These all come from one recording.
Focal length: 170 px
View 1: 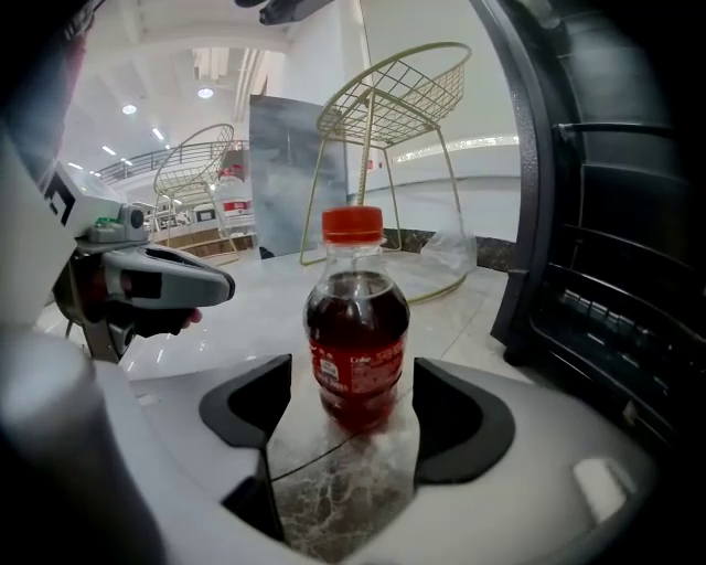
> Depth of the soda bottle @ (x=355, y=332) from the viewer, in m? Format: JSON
{"answer_m": 0.066}
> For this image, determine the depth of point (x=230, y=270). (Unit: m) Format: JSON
{"answer_m": 0.578}
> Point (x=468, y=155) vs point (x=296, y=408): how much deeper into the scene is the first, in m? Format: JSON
{"answer_m": 0.246}
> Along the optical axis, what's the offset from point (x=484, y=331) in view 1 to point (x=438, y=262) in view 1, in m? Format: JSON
{"answer_m": 0.226}
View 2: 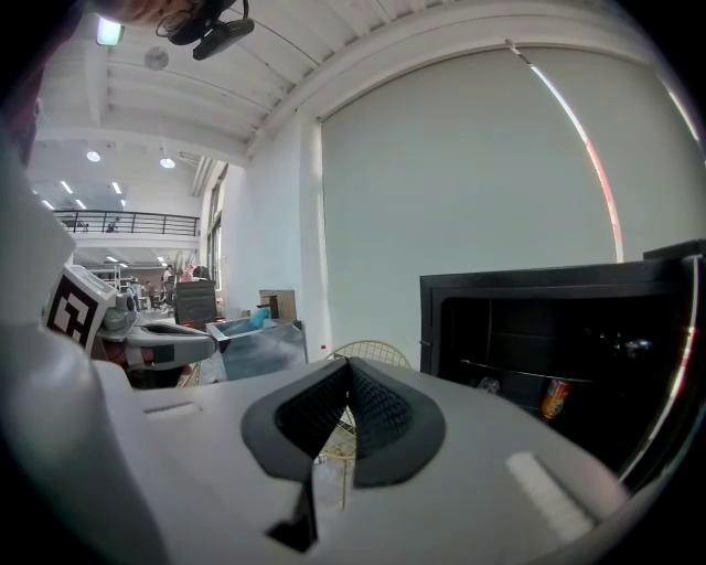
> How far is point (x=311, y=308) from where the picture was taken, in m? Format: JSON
{"answer_m": 1.083}
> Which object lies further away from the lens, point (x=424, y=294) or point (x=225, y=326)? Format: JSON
{"answer": "point (x=225, y=326)"}
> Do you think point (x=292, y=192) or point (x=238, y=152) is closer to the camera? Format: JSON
{"answer": "point (x=292, y=192)"}
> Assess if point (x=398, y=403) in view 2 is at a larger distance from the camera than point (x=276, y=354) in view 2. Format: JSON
{"answer": false}
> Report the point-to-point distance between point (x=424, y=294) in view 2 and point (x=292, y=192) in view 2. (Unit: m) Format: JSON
{"answer_m": 1.167}
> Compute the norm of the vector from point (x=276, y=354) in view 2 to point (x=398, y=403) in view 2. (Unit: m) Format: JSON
{"answer_m": 0.977}
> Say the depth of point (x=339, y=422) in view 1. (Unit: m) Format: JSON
{"answer_m": 0.094}
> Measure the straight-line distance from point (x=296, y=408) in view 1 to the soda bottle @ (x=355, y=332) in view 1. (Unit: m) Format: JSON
{"answer_m": 0.122}
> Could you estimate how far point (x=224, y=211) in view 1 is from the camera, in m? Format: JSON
{"answer_m": 0.945}
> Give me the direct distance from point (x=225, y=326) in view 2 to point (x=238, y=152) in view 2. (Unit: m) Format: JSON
{"answer_m": 1.985}
